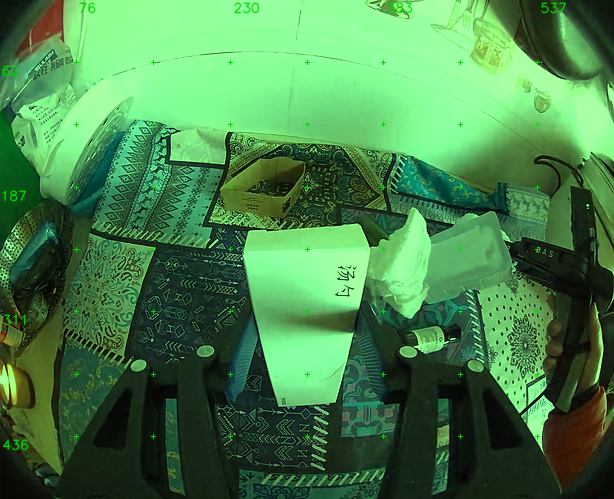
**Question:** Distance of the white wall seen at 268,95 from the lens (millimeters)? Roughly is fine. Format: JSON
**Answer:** {"value_mm": 258}

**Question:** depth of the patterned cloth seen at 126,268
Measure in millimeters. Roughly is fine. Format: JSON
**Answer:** {"value_mm": 216}

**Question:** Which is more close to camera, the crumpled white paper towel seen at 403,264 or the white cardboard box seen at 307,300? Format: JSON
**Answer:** {"value": "white cardboard box"}

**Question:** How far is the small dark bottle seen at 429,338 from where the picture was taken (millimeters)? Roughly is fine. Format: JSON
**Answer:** {"value_mm": 195}

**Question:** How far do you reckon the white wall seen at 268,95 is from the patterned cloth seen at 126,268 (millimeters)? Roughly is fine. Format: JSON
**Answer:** {"value_mm": 276}

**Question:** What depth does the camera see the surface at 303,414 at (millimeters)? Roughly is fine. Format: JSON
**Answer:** {"value_mm": 170}

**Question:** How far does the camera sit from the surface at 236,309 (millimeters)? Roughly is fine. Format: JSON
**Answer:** {"value_mm": 216}

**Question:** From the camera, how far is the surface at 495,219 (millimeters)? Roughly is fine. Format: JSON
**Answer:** {"value_mm": 156}

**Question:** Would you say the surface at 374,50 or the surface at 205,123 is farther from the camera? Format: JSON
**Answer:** {"value": "surface at 205,123"}

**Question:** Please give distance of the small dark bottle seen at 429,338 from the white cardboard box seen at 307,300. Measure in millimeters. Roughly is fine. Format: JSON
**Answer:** {"value_mm": 164}

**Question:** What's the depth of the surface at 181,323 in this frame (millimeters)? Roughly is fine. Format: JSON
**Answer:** {"value_mm": 199}

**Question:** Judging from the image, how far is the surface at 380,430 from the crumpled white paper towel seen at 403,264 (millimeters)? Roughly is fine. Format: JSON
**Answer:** {"value_mm": 159}

